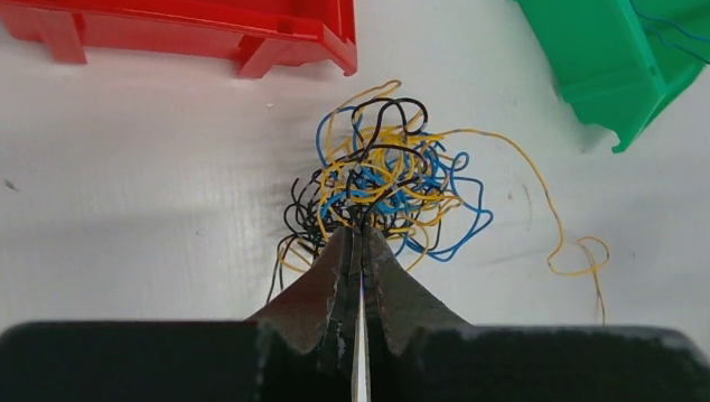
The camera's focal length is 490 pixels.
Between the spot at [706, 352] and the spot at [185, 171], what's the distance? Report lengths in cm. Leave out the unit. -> 48.7
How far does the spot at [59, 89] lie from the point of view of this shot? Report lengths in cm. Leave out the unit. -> 24.5
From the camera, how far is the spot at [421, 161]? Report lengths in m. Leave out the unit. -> 0.282
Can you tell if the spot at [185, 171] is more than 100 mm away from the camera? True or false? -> True
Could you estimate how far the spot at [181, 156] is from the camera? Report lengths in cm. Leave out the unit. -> 26.8
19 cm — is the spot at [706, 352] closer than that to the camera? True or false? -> False
